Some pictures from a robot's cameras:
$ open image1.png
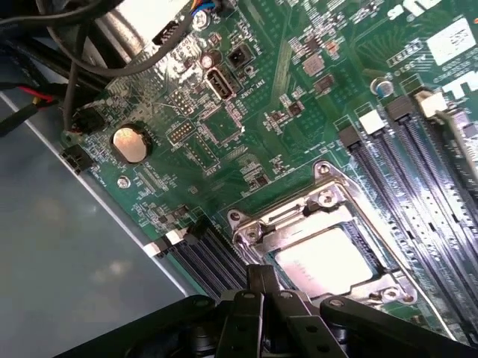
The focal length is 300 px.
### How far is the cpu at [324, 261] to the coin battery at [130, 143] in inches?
4.9 inches.

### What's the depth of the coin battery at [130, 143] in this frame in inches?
6.2 inches.

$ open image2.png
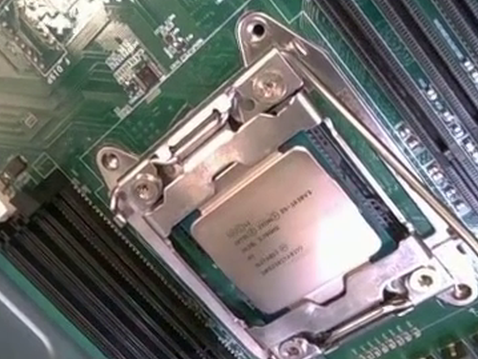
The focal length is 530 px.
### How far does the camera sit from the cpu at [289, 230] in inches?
5.9 inches.

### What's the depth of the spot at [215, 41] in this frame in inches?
5.6 inches.

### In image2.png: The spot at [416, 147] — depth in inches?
5.6 inches.

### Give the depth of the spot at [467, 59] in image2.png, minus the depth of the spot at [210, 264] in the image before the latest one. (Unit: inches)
-2.1 inches.

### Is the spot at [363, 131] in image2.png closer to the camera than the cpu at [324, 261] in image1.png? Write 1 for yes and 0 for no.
1

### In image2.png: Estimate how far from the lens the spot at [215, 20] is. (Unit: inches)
5.5 inches.

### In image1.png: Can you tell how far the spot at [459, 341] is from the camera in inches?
6.8 inches.

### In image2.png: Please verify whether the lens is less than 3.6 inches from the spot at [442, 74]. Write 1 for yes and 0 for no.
0

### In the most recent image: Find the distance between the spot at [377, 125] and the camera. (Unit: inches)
5.6 inches.

